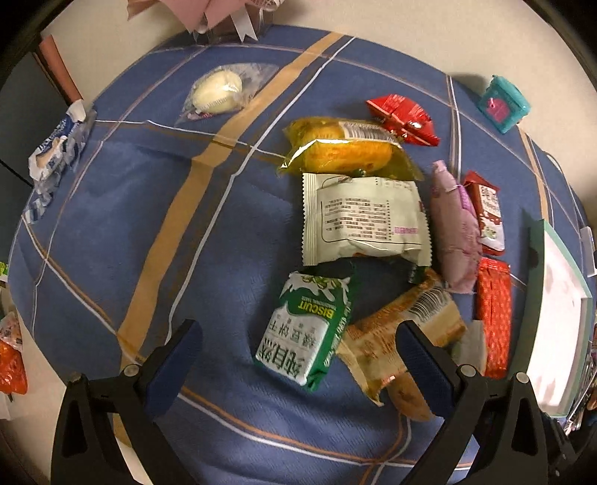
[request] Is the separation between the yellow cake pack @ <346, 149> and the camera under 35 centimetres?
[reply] yes
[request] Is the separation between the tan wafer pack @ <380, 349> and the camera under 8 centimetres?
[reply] no
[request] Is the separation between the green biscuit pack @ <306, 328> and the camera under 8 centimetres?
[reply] no
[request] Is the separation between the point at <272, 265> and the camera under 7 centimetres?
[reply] no
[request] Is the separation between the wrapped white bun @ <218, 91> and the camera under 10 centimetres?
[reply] no
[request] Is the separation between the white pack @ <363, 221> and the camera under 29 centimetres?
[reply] yes
